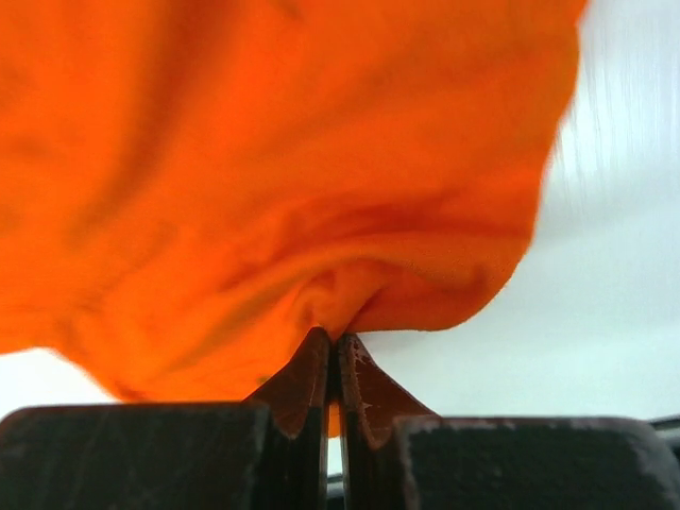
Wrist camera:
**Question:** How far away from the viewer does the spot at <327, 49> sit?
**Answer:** 4.7 in

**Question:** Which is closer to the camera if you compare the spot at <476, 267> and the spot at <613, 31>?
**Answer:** the spot at <613, 31>

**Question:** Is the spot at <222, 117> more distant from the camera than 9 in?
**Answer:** no

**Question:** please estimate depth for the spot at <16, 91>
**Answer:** 5.4 in

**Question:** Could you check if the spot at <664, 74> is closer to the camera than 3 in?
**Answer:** no

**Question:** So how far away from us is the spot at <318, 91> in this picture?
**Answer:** 5.0 in

